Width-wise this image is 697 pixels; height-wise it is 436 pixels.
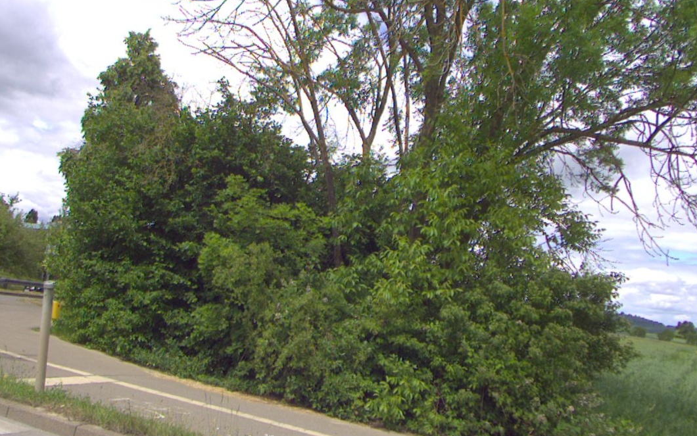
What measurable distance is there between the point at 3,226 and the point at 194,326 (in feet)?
126

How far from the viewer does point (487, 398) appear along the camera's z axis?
10375 millimetres

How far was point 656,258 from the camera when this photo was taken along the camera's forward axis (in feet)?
33.2

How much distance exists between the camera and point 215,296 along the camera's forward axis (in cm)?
1286

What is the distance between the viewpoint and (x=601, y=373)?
10615mm

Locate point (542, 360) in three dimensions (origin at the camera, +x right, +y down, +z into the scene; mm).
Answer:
(2907, 2072, 9933)

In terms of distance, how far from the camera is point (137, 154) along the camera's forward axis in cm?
1304

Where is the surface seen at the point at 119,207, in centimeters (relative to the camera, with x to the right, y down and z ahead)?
(-477, -23, 1326)

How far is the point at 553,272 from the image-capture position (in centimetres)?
1069

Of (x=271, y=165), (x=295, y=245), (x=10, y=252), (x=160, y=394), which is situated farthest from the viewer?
(x=10, y=252)

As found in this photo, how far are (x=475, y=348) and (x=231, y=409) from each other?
3875 millimetres

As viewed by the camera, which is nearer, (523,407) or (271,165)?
(523,407)

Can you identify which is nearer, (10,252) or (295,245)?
(295,245)

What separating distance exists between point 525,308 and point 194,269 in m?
6.81

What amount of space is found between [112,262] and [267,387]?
17.6 ft

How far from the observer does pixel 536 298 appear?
10322mm

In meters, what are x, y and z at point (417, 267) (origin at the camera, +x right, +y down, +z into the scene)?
(1.10, 0.78, 10.68)

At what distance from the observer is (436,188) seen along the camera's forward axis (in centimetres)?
1133

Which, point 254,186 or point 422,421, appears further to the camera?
point 254,186

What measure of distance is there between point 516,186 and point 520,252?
1262 mm

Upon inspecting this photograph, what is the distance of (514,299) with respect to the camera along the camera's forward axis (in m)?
10.8

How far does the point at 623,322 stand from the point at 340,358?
15.3 feet

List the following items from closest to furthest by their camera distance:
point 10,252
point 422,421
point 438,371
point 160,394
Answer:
point 160,394 < point 422,421 < point 438,371 < point 10,252
